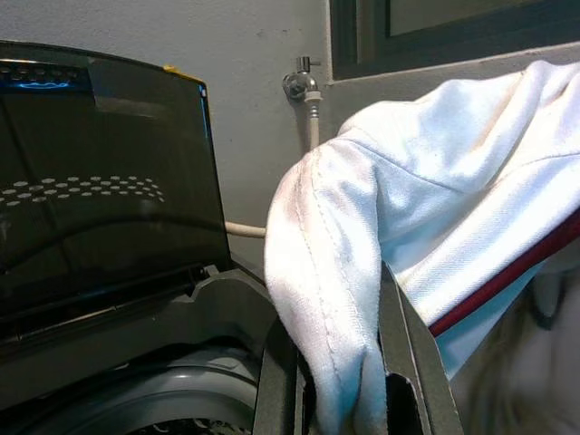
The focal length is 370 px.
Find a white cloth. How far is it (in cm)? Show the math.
Pixel: (441, 185)
Edges: (330, 141), (487, 279)
Apparent size = sqrt((487 - 330)^2 + (279 - 141)^2) = 209 px
Real size ≈ 5.7 cm
Depth = focal length * real size / apparent size = 370 * 5.7 / 209 = 10.1 cm
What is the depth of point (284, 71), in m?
0.75
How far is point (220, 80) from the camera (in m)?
0.68
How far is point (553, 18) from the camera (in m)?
0.49
